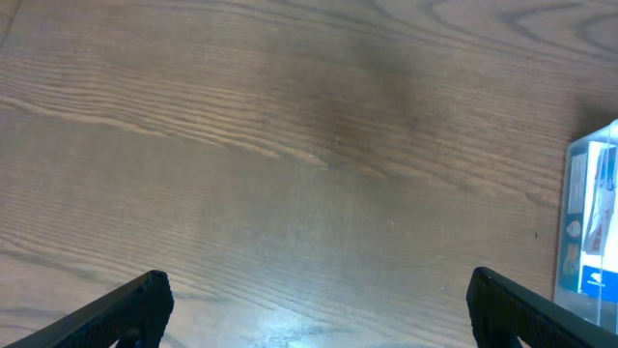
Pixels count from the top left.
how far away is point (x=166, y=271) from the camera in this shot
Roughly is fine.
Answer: ~15in
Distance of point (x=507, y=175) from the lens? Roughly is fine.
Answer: ~15in
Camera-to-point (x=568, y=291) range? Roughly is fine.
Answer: ~14in
